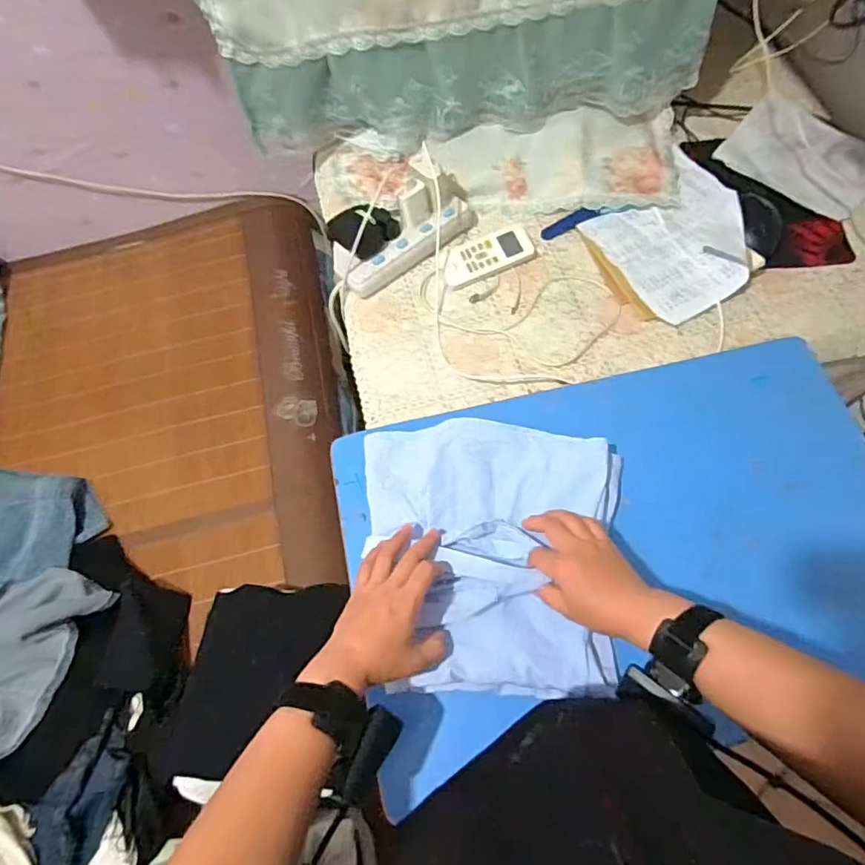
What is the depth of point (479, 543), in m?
0.552
